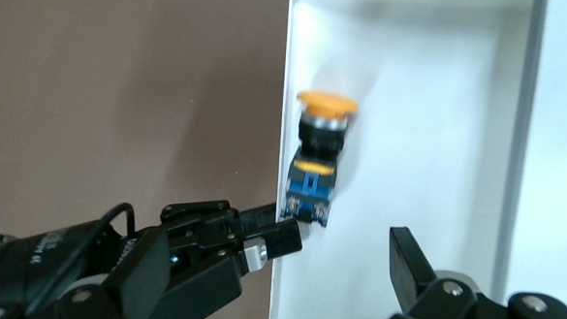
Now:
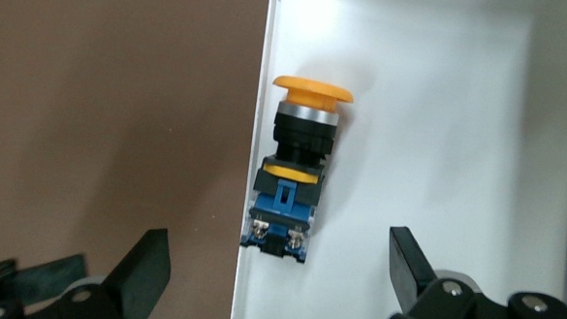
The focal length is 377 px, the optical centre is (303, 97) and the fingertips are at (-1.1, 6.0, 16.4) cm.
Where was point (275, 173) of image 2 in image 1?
[303, 168]
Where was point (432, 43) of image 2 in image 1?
[419, 54]
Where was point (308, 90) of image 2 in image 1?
[324, 107]
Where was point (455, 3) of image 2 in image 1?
[437, 22]
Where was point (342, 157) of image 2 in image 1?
[350, 145]
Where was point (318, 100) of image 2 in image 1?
[331, 112]
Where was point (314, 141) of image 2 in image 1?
[330, 142]
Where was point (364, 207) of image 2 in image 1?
[368, 179]
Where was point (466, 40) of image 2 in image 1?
[446, 52]
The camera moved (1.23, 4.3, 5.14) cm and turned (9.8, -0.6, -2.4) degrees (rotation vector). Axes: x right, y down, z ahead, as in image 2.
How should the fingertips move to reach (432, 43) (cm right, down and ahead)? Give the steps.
Match in image 1: (419, 54)
Lens distortion: small
Corrected for the turn = (419, 54) rotated by (-9.8, 0.6, 2.4) degrees = (423, 124)
Disparity in y = 124 - 43 = 81 px
Pixels from centre = 124 - 97 = 27 px
Depth = (focal length * move down - pixels from centre * move ahead) / disparity = (377 * 4.3 - 27 * 5.14) / 81 = (1621.1 - 138.78) / 81 = 1482.32 / 81 = 18.3 cm
Right of the camera = (x - centre x) * depth / focal length = (432 - 303) * 18.3 / 377 = 6.3 cm
Down from the camera = (y - centre y) * depth / focal length = (43 - 97) * 18.3 / 377 = -2.6 cm
From the fingertips = (right, down, depth) - fingertips = (6.3, -2.6, 18.3) - (-1.1, 6.0, 16.4) = (7.4, -8.6, 1.9) cm
Would closing now pinch that exact spot? no
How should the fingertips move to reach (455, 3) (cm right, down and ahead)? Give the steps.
Match in image 1: (437, 22)
Lens distortion: small
Corrected for the turn = (437, 22) rotated by (-9.8, 0.6, 2.4) degrees = (441, 93)
Disparity in y = 93 - 3 = 90 px
Pixels from centre = 93 - 97 = -4 px
Depth = (focal length * move down - pixels from centre * move ahead) / disparity = (377 * 4.3 - (-4) * 5.14) / 90 = (1621.1 - (-20.56)) / 90 = 1641.66 / 90 = 18.2 cm
Right of the camera = (x - centre x) * depth / focal length = (455 - 303) * 18.2 / 377 = 7.3 cm
Down from the camera = (y - centre y) * depth / focal length = (3 - 97) * 18.2 / 377 = -4.5 cm
From the fingertips = (right, down, depth) - fingertips = (7.3, -4.5, 18.2) - (-1.1, 6.0, 16.4) = (8.4, -10.5, 1.8) cm
Would closing now pinch that exact spot? no
